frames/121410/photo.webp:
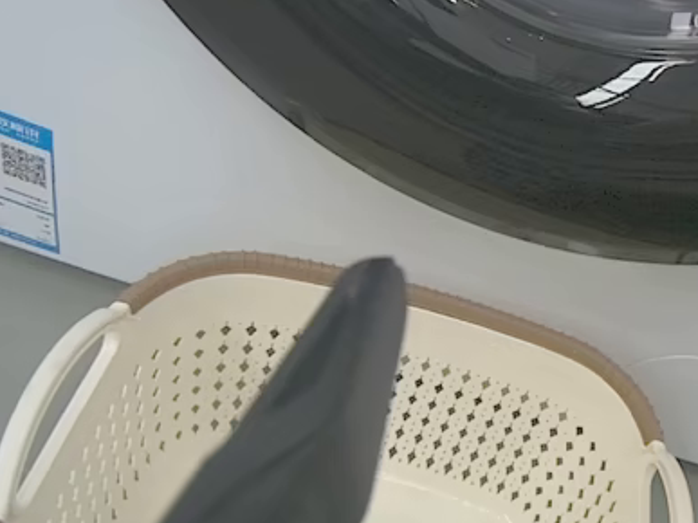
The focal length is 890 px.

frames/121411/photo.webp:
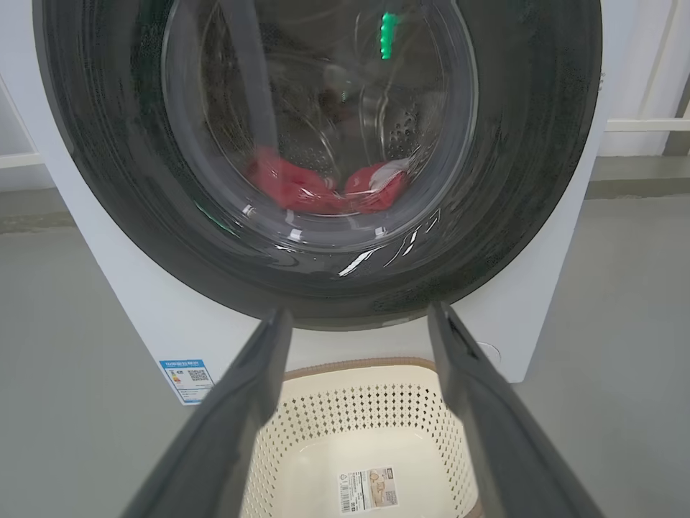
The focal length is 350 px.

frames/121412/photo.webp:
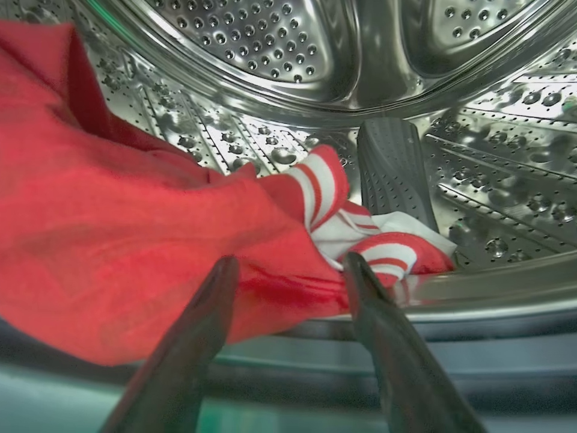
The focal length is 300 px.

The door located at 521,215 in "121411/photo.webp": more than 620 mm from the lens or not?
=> No
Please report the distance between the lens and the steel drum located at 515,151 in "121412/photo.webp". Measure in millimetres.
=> 230 mm
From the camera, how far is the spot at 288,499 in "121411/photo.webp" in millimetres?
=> 484 mm
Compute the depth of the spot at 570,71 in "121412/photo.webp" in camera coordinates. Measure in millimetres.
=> 220 mm
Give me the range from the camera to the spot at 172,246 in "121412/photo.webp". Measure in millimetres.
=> 74 mm
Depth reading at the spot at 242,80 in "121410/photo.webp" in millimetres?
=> 421 mm
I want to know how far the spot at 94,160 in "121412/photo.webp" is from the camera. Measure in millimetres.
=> 75 mm
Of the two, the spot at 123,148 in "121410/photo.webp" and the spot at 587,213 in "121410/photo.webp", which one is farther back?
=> The spot at 123,148 in "121410/photo.webp"
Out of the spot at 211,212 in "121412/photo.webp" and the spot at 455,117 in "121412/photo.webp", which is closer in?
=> The spot at 211,212 in "121412/photo.webp"
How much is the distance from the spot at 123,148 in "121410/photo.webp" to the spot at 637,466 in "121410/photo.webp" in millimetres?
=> 321 mm
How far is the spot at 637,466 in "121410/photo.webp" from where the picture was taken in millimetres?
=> 461 mm
